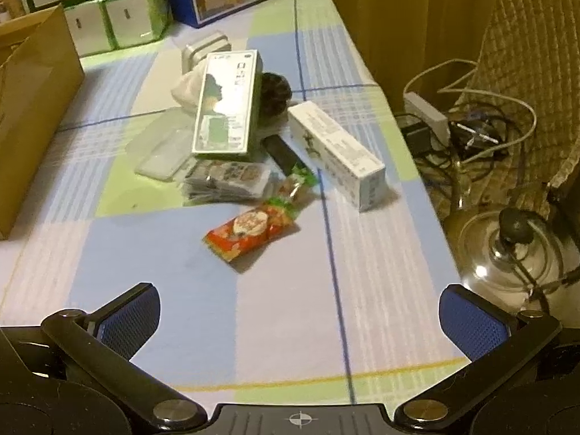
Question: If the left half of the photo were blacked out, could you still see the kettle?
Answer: Yes.

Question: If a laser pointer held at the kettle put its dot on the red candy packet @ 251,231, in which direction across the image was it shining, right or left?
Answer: Left.

